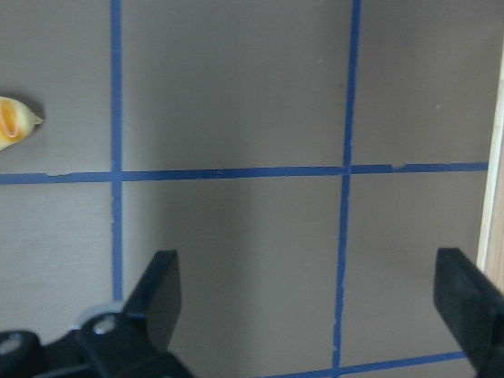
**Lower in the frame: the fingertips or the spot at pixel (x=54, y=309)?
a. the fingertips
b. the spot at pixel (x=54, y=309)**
b

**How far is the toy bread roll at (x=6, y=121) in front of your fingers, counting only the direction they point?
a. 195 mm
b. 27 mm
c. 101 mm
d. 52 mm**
a

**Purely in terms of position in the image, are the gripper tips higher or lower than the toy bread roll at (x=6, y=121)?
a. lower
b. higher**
a

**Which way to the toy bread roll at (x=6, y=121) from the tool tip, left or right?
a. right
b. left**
b

